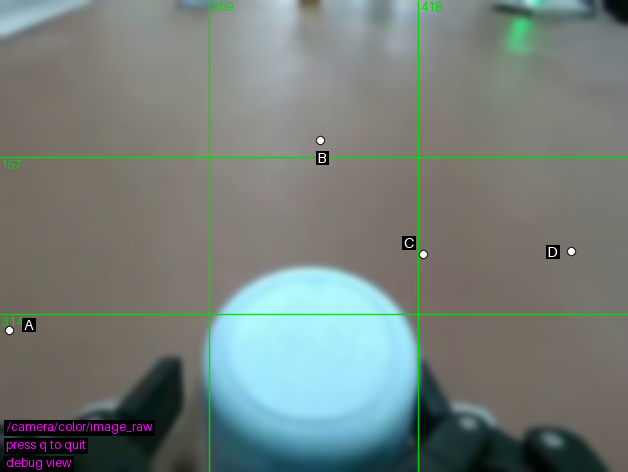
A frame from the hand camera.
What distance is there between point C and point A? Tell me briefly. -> Straight-line distance, point C to point A: 23.7 cm.
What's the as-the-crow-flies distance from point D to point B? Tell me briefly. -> distance from point D to point B is roughly 22.5 cm
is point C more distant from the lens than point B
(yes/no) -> no
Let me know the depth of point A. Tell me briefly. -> In this image, the depth of point A is roughly 19.4 cm.
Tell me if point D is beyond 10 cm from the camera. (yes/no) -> yes
